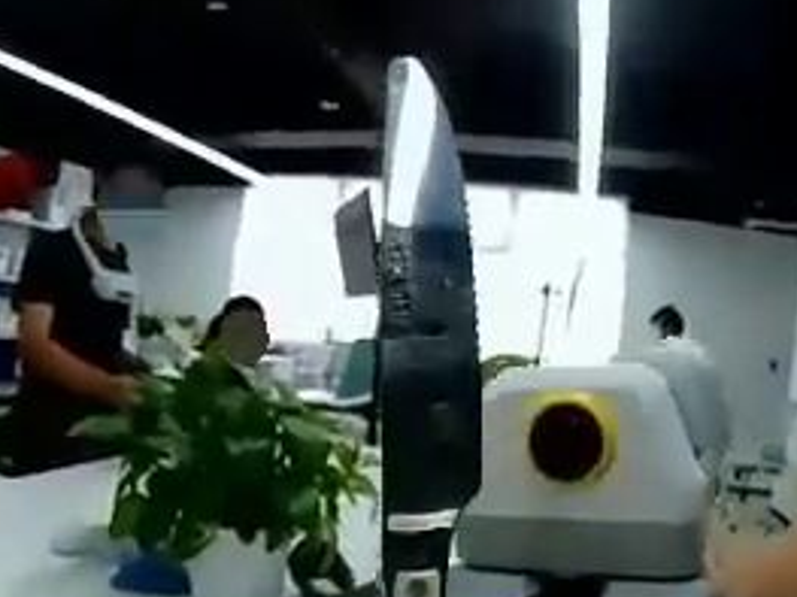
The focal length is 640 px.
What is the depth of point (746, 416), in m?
4.376
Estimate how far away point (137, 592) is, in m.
0.796
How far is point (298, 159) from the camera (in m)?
5.487
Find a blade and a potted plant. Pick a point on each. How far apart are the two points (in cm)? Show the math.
Blade: at (431, 368), depth ≈ 10.1 cm
Potted plant: at (237, 477), depth ≈ 70.3 cm
Difference in the image plane ≈ 22.2 cm
Depth difference = 70.3 − 10.1 = 60.2 cm
Straight-line distance = √(difference in the image plane² + depth difference²) = √(22.2² + 60.2²) = 64.2 cm
